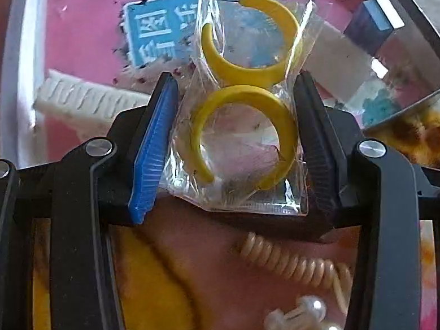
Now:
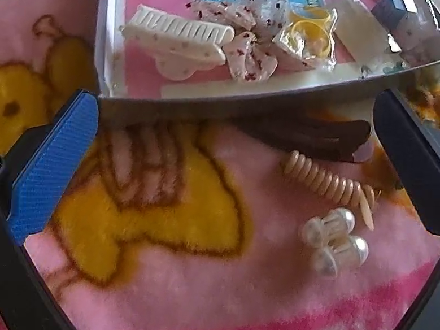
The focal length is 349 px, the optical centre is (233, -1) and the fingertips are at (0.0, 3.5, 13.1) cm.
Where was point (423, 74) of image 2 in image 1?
[417, 106]
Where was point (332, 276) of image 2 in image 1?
out of view
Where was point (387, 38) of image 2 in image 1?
[367, 62]
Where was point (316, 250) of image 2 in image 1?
out of view
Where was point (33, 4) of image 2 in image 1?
out of view
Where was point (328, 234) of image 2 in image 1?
[293, 329]
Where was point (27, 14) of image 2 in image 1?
out of view
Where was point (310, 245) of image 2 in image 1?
out of view
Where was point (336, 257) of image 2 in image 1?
out of view
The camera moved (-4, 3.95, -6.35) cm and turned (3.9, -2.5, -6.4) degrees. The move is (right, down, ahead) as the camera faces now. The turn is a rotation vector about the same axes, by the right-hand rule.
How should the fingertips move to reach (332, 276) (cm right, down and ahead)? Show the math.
Match in image 1: out of view, so can't triangulate
Estimated depth ≈ 15.0 cm
Right of the camera ≈ 5.8 cm
Down from the camera ≈ 16.2 cm
Offset = (right, down, depth) - fingertips = (5.8, 16.2, 15.0) - (0.0, 3.5, 13.1) = (5.8, 12.7, 1.9) cm
If I closed now, would that point be between the fingertips? no
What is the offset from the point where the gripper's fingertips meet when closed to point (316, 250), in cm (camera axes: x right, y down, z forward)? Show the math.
Match in image 1: out of view, so can't triangulate
Estimated depth ≈ 16.5 cm
Right of the camera ≈ 5.0 cm
Down from the camera ≈ 15.0 cm
Offset = (right, down, depth) - fingertips = (5.0, 15.0, 16.5) - (0.0, 3.5, 13.1) = (5.0, 11.5, 3.4) cm
If I closed now, would that point be between the fingertips? no
